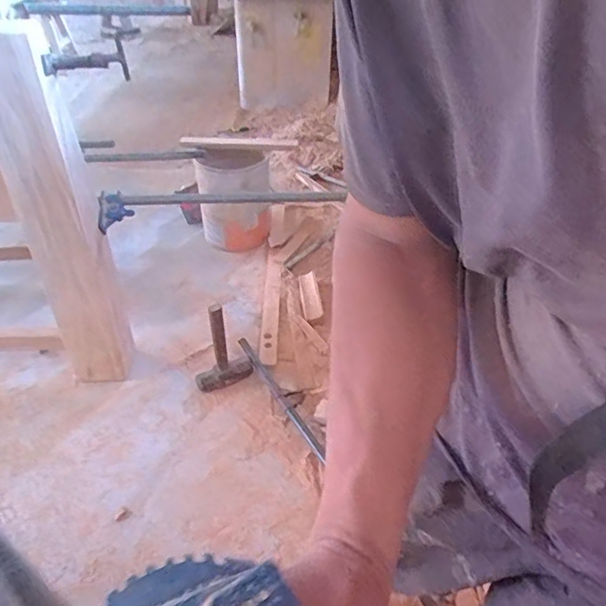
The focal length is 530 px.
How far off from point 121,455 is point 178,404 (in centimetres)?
21.4

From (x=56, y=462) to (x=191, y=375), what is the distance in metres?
0.440

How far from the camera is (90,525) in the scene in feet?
4.105

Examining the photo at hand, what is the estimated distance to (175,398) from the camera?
1569mm

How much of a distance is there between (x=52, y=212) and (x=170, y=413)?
2.092 feet

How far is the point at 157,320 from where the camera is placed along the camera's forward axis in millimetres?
1801

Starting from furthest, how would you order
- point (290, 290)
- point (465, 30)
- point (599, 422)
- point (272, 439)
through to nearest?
point (290, 290) > point (272, 439) > point (599, 422) > point (465, 30)

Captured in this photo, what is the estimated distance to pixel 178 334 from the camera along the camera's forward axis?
1.764 metres

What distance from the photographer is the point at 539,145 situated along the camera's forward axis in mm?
218

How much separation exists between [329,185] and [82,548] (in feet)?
6.039

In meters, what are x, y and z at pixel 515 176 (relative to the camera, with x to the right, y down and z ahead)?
(0.095, -0.056, 0.237)

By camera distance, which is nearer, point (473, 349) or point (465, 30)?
point (465, 30)

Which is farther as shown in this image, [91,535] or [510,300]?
[91,535]

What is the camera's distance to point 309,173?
8.514 ft

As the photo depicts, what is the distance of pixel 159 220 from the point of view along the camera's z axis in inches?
86.25

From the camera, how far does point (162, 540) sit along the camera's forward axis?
1215 millimetres

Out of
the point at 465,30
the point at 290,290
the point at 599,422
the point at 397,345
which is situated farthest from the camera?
the point at 290,290

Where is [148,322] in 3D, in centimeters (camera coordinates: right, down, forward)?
(-51.8, 6.5, 178.5)

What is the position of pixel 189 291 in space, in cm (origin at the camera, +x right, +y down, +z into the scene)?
(-41.0, -4.1, 192.5)

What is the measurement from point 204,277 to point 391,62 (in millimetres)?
1784

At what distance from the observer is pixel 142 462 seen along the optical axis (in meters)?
1.388

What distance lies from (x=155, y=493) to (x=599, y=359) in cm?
123.4

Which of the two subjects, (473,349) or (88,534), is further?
(88,534)
